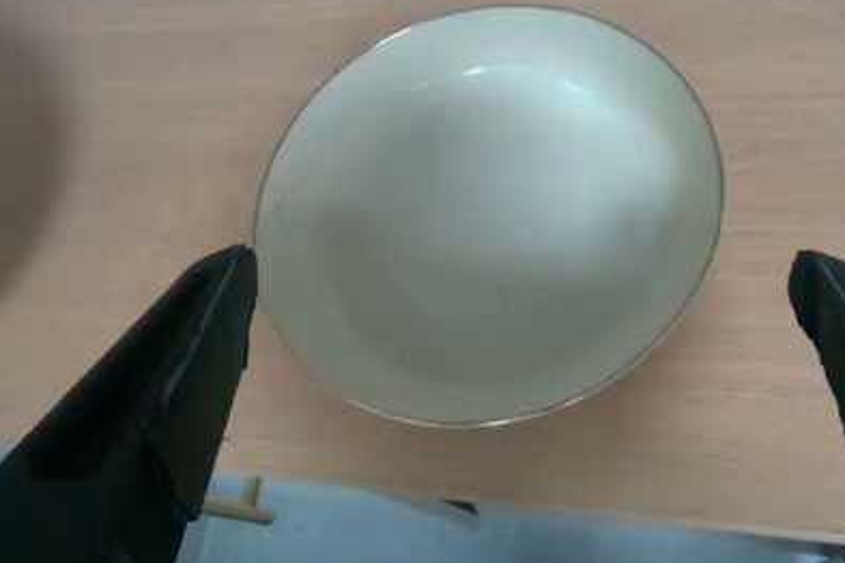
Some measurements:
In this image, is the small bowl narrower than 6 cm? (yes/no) no
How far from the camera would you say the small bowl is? Looks like 24.9 cm.
